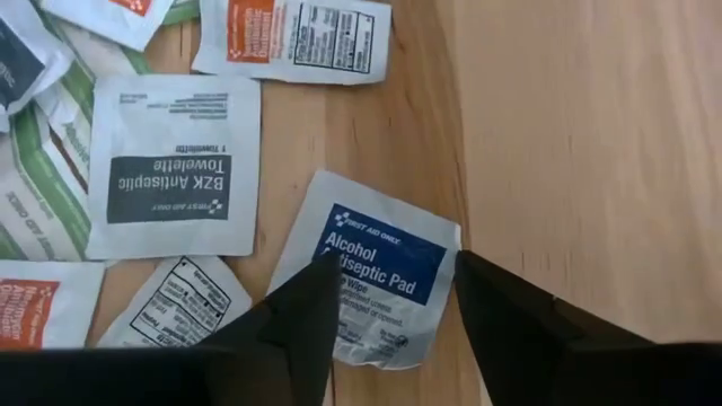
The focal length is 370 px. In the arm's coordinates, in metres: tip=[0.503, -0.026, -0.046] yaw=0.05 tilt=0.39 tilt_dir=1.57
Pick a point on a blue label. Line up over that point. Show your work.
Blue label: pixel (389, 258)
Where the gripper would land: (400, 262)
Error right in the picture: about -0.003 m
Error up in the picture: about 0.001 m
Picture right, in the arm's axes = (cos(yaw), sin(yaw)) = (cos(0.05), sin(0.05)) = (0.999, 0.050)
Picture up, in the arm's axes = (-sin(yaw), cos(yaw)) = (-0.050, 0.999)
Move = error right * picture right + error up * picture up = -0.003 * (0.999, 0.050) + 0.001 * (-0.050, 0.999) = (-0.003, 0.001) m
New position = tip + move = (0.503, -0.026) + (-0.003, 0.001) = (0.500, -0.025) m
Length of the move = sqrt((-0.003)^2 + 0.001^2) = 0.003 m
Lined up before the move (within 0.02 m)? 0.003 < 0.02, so yes
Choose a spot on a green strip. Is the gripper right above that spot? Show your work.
Green strip: pixel (8, 246)
Where the gripper would land: (400, 262)
Error right in the picture: about -0.117 m
Error up in the picture: about 0.005 m
Picture right, in the arm's axes = (cos(yaw), sin(yaw)) = (cos(0.05), sin(0.05)) = (0.999, 0.050)
Picture up, in the arm's axes = (-sin(yaw), cos(yaw)) = (-0.050, 0.999)
Move = error right * picture right + error up * picture up = -0.117 * (0.999, 0.050) + 0.005 * (-0.050, 0.999) = (-0.117, -0.001) m
New position = tip + move = (0.503, -0.026) + (-0.117, -0.001) = (0.386, -0.027) m
Length of the move = sqrt((-0.117)^2 + (-0.001)^2) = 0.117 m
Lined up (within 0.02 m)? 0.117 >= 0.02, so no
